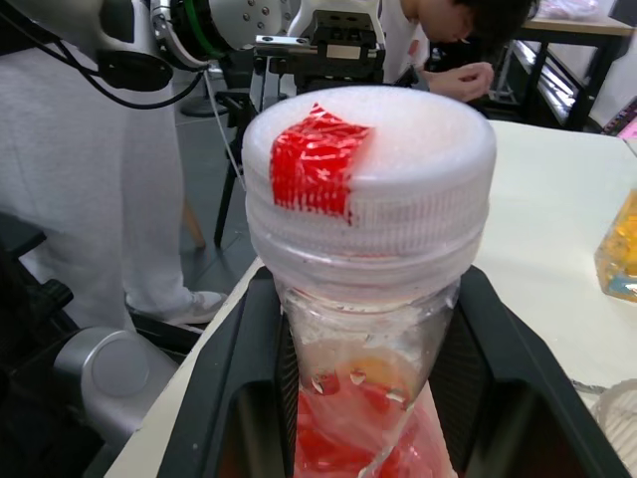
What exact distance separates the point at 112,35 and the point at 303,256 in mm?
305

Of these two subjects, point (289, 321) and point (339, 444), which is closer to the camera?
point (289, 321)

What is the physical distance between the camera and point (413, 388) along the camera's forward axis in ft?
0.258

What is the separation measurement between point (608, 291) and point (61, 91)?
27.51 inches

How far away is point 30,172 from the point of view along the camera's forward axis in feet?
1.931

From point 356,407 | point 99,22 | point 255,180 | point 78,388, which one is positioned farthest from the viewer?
point 78,388

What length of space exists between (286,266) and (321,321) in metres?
0.012

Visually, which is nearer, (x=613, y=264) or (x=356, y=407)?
(x=356, y=407)

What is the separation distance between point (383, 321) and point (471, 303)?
17 mm

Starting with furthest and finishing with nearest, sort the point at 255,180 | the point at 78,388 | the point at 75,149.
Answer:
the point at 75,149, the point at 78,388, the point at 255,180

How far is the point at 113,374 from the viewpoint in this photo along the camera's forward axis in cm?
37.0

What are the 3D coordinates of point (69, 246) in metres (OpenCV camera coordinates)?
(-0.423, 0.019, 0.667)

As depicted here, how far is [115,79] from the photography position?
1.006 ft

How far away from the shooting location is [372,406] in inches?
3.20

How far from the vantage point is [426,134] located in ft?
0.197

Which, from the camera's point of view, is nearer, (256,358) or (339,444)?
(256,358)

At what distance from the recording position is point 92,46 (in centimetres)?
28.2

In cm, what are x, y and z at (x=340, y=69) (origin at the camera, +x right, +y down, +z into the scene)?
(1.3, -8.9, 21.0)

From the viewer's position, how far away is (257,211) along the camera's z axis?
0.061 meters

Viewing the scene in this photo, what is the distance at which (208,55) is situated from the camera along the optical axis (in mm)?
319

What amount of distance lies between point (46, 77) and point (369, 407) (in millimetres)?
650

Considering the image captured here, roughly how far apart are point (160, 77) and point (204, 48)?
42 mm

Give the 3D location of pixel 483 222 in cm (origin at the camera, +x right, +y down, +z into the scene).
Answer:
(2.6, -0.2, 6.2)
